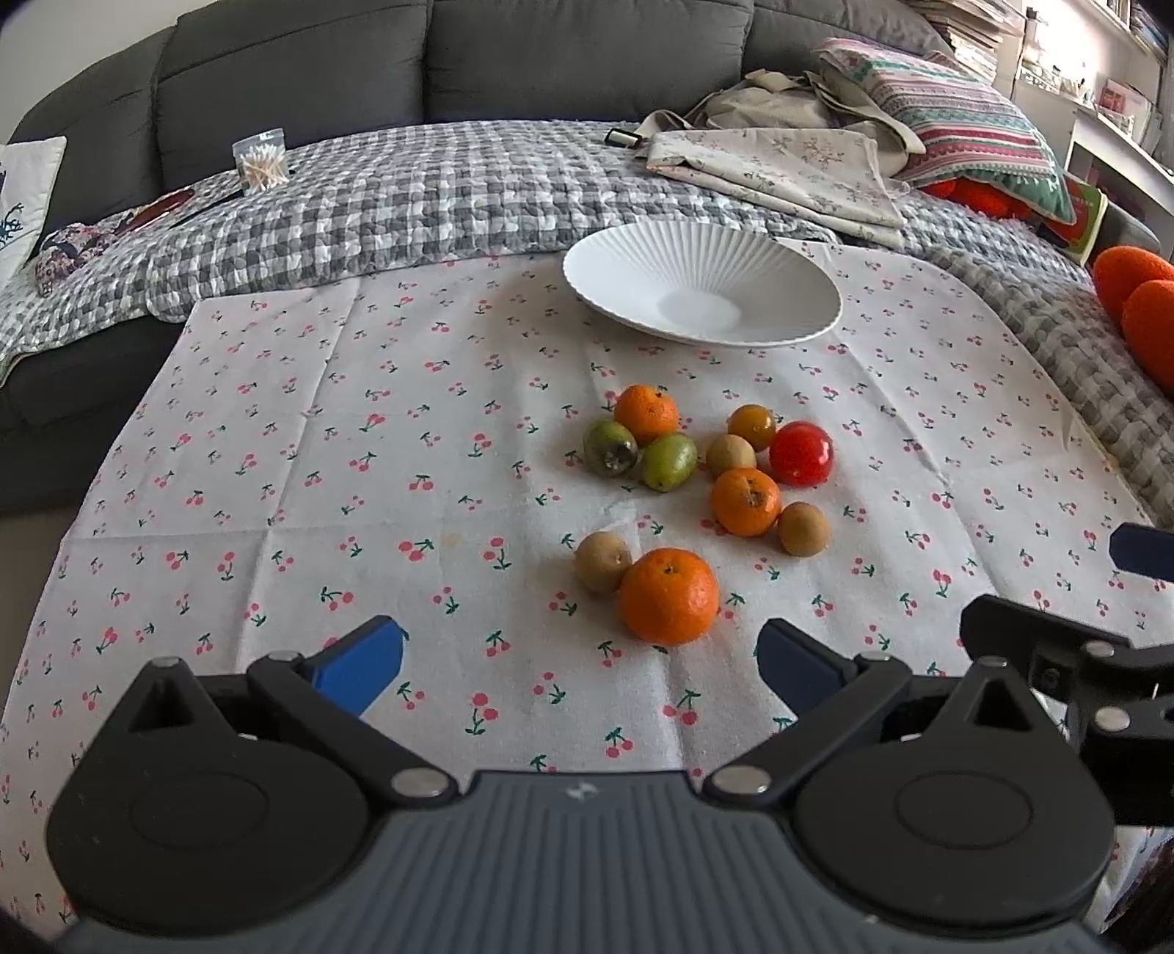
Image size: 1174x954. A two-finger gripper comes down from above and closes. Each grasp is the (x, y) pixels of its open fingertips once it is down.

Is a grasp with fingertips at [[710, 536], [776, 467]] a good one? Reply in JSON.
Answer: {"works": false, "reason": "blocked"}

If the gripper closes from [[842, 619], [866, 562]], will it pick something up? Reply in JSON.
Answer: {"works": false, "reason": "misses"}

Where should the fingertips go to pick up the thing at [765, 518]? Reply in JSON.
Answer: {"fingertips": [[689, 500], [841, 542]]}

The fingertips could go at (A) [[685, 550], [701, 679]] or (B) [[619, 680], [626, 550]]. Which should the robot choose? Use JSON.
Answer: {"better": "A", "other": "slips"}

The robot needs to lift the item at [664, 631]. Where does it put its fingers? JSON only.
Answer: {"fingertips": [[600, 644], [726, 582]]}

